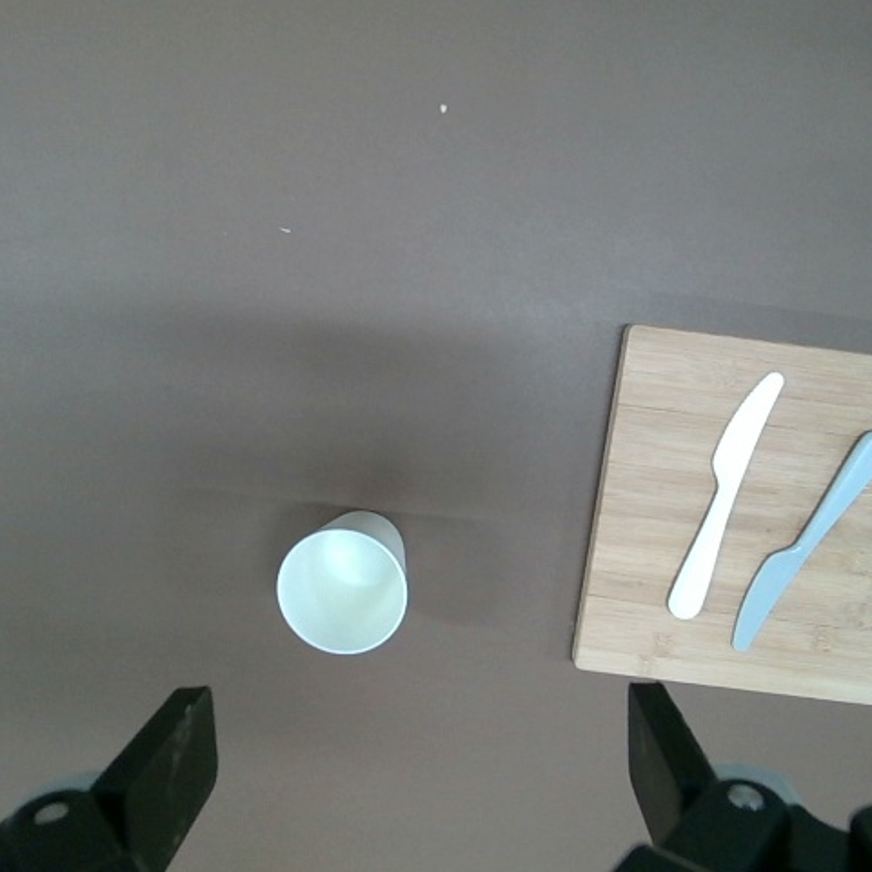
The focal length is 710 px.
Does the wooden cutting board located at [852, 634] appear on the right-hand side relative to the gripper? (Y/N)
Y
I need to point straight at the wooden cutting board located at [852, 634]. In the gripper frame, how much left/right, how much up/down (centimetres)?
right by 27.9 cm, then down by 11.2 cm
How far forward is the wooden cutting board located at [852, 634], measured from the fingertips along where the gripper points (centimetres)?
around 30.3 cm
